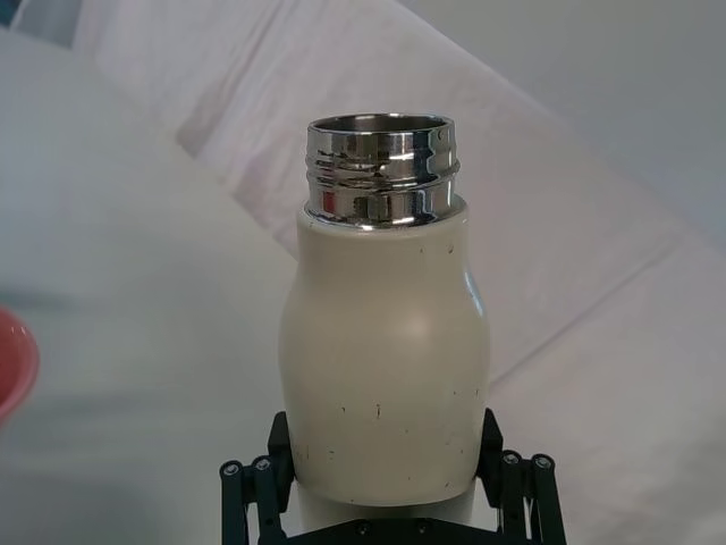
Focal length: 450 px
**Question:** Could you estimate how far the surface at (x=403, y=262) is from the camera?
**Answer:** Roughly 117 mm.

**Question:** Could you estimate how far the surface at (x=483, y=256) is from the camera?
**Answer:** Roughly 515 mm.

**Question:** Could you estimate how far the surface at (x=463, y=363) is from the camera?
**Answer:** Roughly 132 mm.

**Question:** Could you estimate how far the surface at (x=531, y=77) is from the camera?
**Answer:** Roughly 560 mm.

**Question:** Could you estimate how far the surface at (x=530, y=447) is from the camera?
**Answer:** Roughly 520 mm.

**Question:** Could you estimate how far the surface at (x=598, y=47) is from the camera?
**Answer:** Roughly 544 mm.

